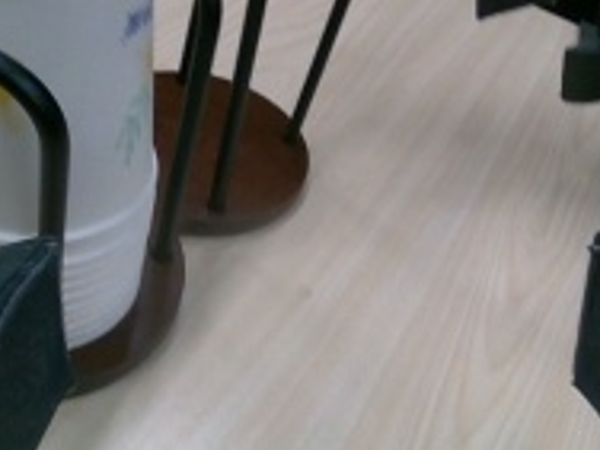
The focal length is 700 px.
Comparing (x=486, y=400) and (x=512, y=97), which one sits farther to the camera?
(x=512, y=97)

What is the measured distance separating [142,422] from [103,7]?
5.32 inches

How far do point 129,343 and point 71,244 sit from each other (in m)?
0.054

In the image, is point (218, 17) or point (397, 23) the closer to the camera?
point (218, 17)

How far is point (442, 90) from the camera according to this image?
1.412 feet

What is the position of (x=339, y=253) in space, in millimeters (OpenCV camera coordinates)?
(17, 13, 308)

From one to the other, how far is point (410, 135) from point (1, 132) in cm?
25.9

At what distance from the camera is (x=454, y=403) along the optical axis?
267 millimetres

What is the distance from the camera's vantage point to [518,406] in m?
0.274

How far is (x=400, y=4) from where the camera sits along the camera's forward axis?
1.653ft

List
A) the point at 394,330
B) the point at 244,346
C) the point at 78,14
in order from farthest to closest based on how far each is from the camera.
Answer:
the point at 394,330 > the point at 244,346 > the point at 78,14

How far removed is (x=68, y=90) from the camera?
163 mm

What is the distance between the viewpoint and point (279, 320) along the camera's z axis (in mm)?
272

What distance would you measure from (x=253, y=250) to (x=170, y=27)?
0.177 metres

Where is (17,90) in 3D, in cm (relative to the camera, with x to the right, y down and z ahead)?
(-5.7, -2.7, 13.7)

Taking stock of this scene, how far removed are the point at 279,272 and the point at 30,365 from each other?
0.207 m

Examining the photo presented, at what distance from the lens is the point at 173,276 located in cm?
26.1

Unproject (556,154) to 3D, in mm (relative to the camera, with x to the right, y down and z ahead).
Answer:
(148, -41, 412)

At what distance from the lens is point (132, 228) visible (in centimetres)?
21.2

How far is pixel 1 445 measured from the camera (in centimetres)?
7.7

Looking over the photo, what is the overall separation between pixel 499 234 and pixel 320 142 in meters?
0.101

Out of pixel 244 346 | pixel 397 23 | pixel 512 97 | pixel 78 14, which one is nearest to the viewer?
pixel 78 14

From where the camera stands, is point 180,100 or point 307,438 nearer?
point 307,438
